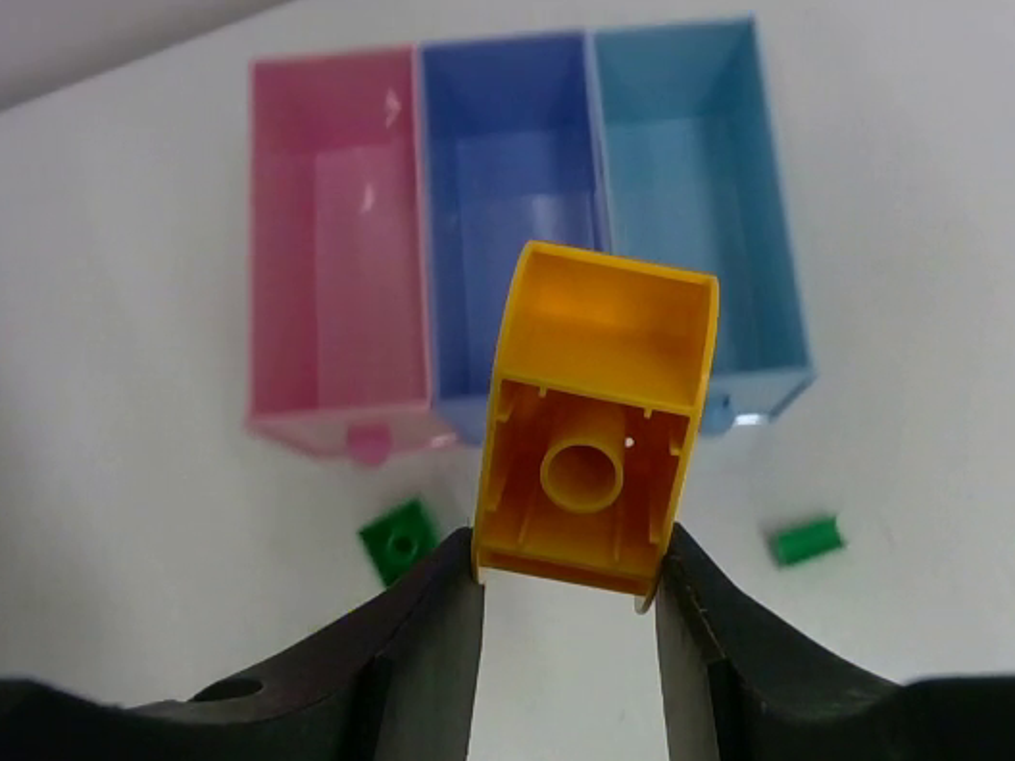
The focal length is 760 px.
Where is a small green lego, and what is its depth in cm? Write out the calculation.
Location: (398, 537)
Opposite edges: (371, 558), (433, 523)
Apparent span = √((433 - 371)² + (558 - 523)²) = 71 px
Physical span ≈ 3.1 cm
Depth = focal length × physical span / apparent span = 760 × 3.1 / 71 = 33.2 cm
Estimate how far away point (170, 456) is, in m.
0.365
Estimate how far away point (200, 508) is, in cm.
36.0
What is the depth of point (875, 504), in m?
0.356
